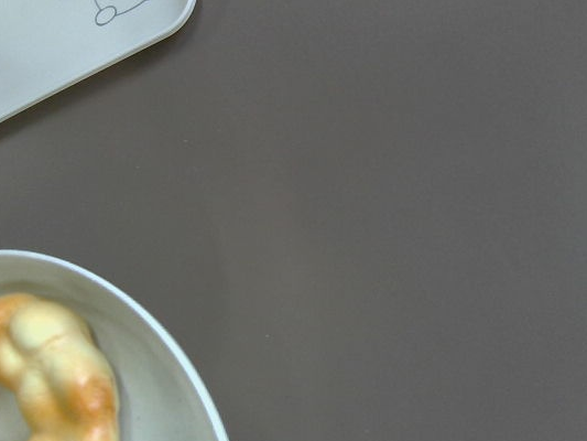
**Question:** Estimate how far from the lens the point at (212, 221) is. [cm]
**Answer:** approximately 35.1 cm

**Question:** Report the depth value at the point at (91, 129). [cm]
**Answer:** approximately 37.7 cm

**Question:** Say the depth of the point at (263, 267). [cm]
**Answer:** approximately 34.0 cm

